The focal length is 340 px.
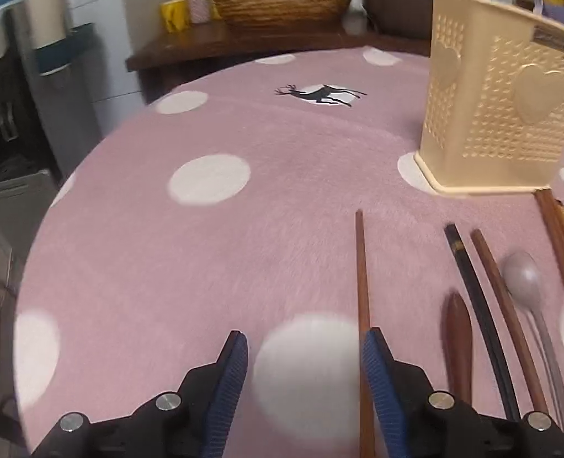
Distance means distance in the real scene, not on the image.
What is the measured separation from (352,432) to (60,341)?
7.02 inches

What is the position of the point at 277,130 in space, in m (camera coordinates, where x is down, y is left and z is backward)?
(-0.098, 0.005, -0.328)

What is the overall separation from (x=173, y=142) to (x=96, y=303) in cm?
19.4

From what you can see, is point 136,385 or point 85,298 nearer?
point 136,385

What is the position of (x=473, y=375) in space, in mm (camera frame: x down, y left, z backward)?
(75, -98, -142)

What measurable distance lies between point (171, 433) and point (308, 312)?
12.0cm

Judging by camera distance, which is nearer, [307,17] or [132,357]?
[132,357]

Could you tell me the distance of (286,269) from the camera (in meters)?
0.203

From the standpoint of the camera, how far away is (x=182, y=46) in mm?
702

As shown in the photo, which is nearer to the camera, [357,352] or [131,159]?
[357,352]

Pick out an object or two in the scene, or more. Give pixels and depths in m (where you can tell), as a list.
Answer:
- brown chopstick [363, 323]
- pink dotted tablecloth [195, 268]: 0.208 m

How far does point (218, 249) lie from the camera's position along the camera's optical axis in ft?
0.716

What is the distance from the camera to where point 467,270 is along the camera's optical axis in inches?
7.33

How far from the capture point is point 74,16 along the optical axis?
2.099ft

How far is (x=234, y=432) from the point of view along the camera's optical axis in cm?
13.5

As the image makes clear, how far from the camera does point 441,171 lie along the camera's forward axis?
239 mm

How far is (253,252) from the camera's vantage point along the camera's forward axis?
21.4 centimetres

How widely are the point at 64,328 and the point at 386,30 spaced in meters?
0.826
